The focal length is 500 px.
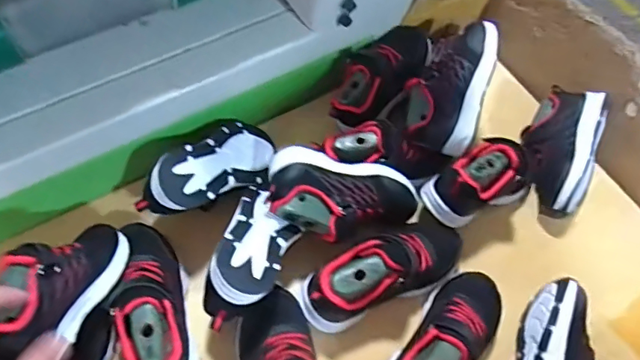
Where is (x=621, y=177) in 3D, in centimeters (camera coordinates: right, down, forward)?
(37.6, -0.4, 65.3)

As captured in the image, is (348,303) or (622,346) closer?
(348,303)

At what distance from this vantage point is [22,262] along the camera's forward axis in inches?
15.92

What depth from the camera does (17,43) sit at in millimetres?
392

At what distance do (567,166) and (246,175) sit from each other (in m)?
0.37

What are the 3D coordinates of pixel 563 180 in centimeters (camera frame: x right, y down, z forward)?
(27.7, 0.0, 59.3)

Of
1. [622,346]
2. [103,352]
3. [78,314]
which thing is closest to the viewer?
[78,314]

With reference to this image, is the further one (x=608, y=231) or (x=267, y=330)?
(x=608, y=231)

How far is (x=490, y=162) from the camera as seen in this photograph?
1.784 feet

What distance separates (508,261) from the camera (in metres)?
0.60

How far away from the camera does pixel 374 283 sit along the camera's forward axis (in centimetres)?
49.4

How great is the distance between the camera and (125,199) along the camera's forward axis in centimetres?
58.7

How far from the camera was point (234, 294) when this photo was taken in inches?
17.84

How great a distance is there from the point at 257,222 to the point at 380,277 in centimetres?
13.2

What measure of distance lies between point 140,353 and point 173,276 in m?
0.09

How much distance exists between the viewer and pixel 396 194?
565mm

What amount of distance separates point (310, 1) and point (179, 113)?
0.609 ft

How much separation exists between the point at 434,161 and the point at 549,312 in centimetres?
19.8

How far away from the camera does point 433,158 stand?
23.83 inches

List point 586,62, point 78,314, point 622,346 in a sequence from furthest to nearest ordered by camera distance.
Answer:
point 586,62 → point 622,346 → point 78,314

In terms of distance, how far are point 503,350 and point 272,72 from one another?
39.6 cm

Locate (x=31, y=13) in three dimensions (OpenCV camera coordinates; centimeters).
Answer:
(-23.9, -13.8, 39.2)

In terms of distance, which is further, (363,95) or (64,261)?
(363,95)
